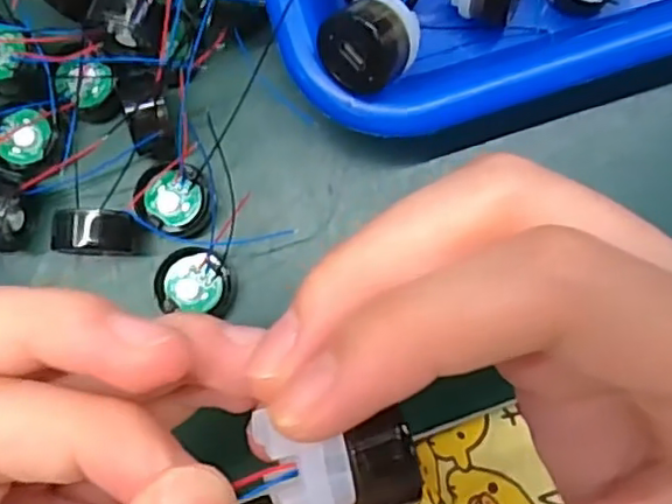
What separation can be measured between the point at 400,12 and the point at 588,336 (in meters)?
0.11

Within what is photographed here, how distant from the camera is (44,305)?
0.370ft

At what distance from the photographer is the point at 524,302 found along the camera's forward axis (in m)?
0.09

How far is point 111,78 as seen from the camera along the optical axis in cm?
21.2

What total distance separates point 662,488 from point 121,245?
0.15 meters

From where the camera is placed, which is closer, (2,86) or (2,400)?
(2,400)

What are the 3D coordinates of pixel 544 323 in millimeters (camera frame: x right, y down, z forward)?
(28, 9, 94)

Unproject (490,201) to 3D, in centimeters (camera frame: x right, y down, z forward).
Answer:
(2.4, -0.8, 10.8)

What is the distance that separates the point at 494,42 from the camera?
0.21 meters

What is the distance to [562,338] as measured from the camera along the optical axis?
0.312 ft

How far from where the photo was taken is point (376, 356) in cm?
9.6

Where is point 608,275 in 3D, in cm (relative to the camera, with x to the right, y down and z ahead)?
(3.6, 0.3, 9.5)

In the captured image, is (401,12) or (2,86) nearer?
(401,12)

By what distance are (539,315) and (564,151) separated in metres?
0.13

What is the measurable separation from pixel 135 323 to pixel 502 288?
56 millimetres

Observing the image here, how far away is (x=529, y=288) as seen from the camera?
0.310 feet

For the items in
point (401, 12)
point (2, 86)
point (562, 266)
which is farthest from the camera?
point (2, 86)

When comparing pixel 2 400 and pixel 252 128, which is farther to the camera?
pixel 252 128

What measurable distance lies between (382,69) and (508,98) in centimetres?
3.6

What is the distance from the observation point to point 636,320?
95mm

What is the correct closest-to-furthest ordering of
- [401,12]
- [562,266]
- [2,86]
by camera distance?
[562,266], [401,12], [2,86]

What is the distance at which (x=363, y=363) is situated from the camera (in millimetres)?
97
